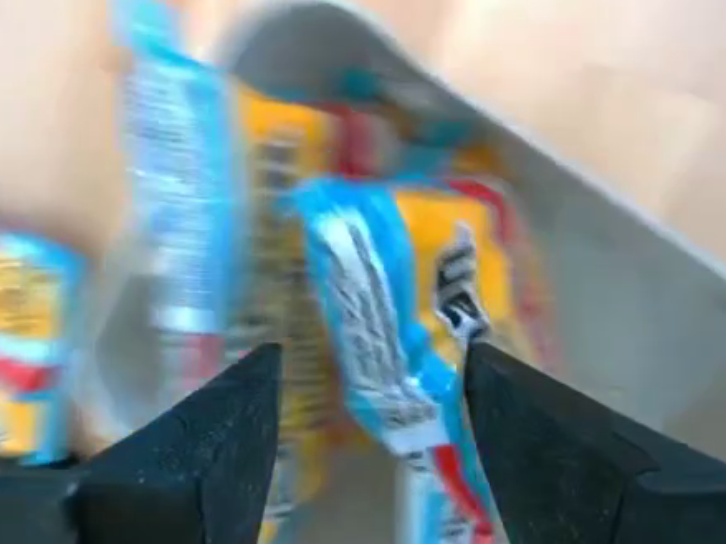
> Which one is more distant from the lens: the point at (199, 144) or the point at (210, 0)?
the point at (210, 0)
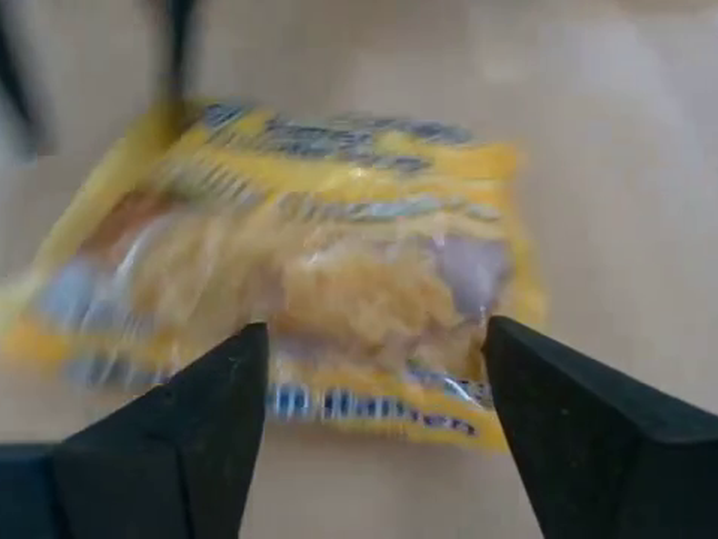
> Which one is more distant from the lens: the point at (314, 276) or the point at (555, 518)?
the point at (314, 276)
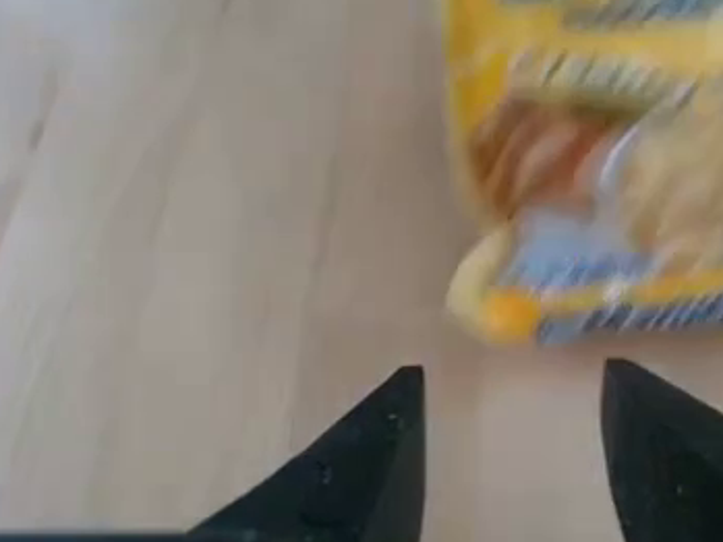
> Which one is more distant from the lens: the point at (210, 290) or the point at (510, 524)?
the point at (210, 290)
